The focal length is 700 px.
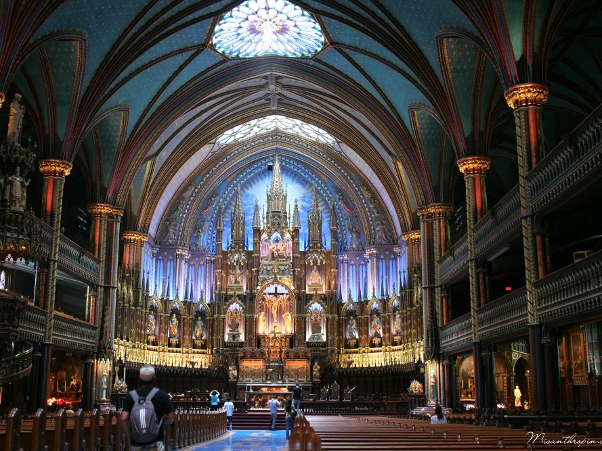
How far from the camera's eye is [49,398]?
2814 cm

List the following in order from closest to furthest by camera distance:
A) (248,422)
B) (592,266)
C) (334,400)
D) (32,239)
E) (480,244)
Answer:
(592,266) → (32,239) → (480,244) → (248,422) → (334,400)

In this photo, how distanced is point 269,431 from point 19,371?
10.3 meters

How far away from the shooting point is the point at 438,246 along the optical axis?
28672 millimetres

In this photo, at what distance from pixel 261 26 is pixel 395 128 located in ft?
22.8

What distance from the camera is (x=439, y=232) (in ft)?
94.9

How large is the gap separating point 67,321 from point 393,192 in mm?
17125

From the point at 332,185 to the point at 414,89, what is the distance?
13.9 m

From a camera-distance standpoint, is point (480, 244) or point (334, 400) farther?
point (334, 400)

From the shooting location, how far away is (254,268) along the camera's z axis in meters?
38.1

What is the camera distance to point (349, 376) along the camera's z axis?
3583cm

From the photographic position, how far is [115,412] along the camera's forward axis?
11.4m

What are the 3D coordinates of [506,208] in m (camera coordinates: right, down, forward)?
(5.91, -0.49, 20.40)

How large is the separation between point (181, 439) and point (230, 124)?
75.0ft

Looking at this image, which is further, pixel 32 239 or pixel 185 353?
pixel 185 353

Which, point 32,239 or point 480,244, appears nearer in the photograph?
point 32,239

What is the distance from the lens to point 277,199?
38857 millimetres

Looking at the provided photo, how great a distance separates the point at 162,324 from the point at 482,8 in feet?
76.2

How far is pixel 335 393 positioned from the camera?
3457cm

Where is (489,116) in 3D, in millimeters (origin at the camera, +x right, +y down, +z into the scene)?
(6460, -3742, 24282)

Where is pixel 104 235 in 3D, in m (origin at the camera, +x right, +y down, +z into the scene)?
(-8.09, 0.42, 28.84)

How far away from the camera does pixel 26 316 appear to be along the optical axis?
67.3 feet

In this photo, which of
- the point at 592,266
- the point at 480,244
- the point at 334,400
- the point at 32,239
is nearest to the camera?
the point at 592,266
